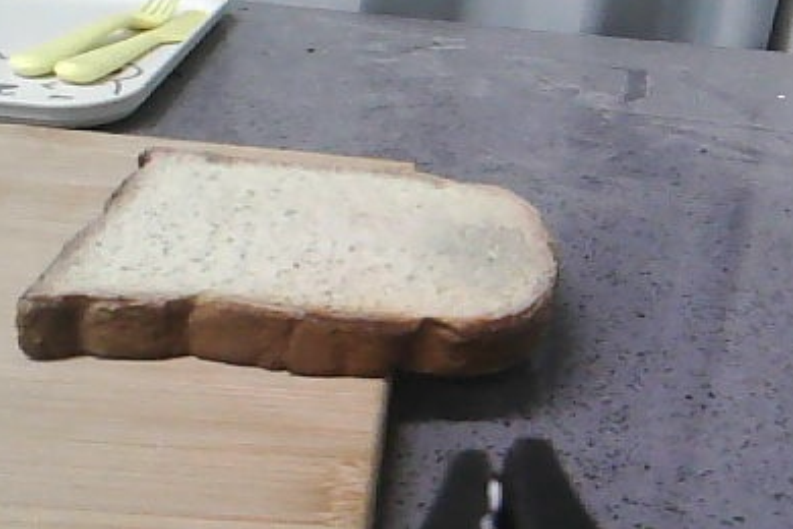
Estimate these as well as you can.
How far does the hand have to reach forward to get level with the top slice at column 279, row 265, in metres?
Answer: 0.162 metres
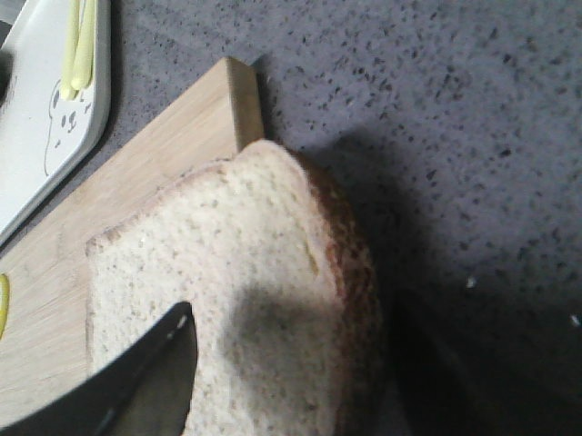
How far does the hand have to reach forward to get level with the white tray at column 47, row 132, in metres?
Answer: 0.289 metres
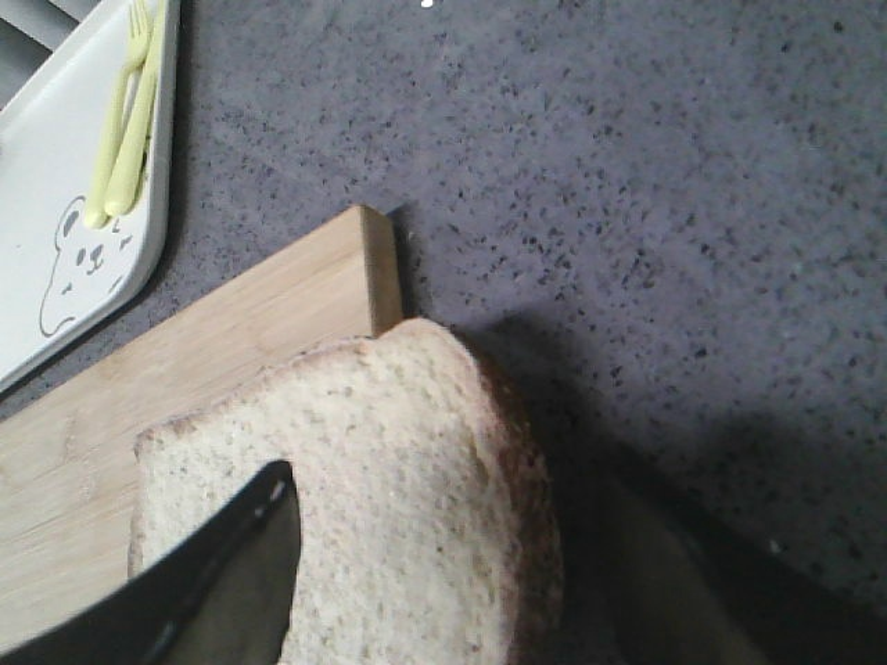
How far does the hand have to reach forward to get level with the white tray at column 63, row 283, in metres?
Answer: 0.269 metres
